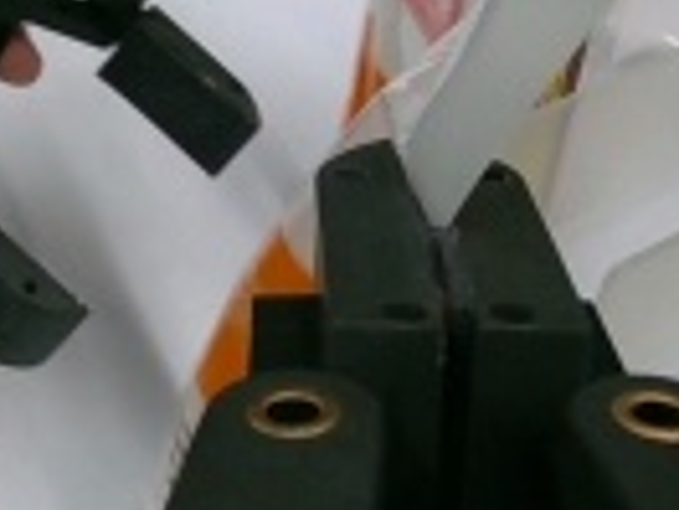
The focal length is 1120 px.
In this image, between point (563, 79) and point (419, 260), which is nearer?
point (419, 260)

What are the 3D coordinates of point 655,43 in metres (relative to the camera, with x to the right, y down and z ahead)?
(0.111, -0.074, 0.392)

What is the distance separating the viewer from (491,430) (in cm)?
8.4

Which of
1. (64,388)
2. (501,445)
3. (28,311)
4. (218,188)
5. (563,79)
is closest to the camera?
(501,445)

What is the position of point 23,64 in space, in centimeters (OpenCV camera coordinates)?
(-8.1, -4.9, 28.3)

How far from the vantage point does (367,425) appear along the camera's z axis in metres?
0.072

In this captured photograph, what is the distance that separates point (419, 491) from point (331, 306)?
1.5cm

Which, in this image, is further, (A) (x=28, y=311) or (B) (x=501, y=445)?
(A) (x=28, y=311)

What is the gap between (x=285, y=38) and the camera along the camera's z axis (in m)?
0.404

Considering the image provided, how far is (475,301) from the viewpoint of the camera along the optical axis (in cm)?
8.6

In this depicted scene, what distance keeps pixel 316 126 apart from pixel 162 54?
0.374 feet

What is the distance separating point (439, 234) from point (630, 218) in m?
0.256

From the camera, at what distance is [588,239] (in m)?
0.341

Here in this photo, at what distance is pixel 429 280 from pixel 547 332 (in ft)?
0.040

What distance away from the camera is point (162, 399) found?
309 millimetres

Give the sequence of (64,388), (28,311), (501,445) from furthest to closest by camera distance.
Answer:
(64,388)
(28,311)
(501,445)

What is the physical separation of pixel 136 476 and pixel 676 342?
0.490ft

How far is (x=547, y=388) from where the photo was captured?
3.27 inches

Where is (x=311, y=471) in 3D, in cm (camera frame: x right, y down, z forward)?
(-0.2, 1.3, 6.8)

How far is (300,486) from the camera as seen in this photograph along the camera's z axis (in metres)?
0.066

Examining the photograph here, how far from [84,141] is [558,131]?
16.4 centimetres

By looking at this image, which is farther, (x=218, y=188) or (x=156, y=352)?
(x=218, y=188)

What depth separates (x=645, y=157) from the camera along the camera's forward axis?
1.094ft
